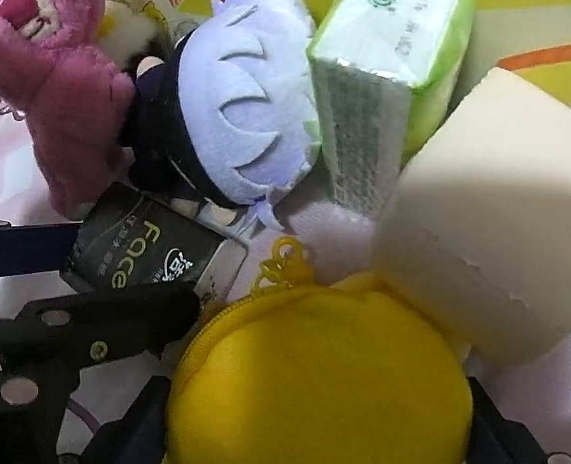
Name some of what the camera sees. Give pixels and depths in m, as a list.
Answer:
- pink plush bear (53,62): 0.123 m
- white-haired doll (249,128): 0.109 m
- cream sponge block (504,246): 0.073 m
- round yellow pouch (315,421): 0.087 m
- green tissue pack (394,57): 0.070 m

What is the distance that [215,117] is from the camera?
110 millimetres

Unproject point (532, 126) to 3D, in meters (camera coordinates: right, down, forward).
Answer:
(0.059, -0.028, 0.083)

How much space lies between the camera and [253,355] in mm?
94

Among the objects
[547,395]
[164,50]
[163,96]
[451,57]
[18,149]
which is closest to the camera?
[451,57]

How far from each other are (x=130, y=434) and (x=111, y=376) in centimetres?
6.6

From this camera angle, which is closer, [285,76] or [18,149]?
[285,76]

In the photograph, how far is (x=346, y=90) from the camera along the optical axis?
8.0 centimetres

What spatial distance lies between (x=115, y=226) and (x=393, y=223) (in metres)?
0.103

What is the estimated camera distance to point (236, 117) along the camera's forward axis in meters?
0.108

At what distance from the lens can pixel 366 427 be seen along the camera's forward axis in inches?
3.35

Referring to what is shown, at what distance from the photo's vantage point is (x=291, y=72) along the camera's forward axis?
104 mm

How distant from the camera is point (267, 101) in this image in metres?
0.105

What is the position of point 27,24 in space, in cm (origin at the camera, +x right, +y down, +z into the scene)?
(-9.5, -7.8, 11.1)

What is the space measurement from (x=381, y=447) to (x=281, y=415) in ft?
0.084

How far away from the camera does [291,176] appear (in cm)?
11.7

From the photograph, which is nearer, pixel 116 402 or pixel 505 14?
pixel 505 14

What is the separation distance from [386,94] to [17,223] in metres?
0.211
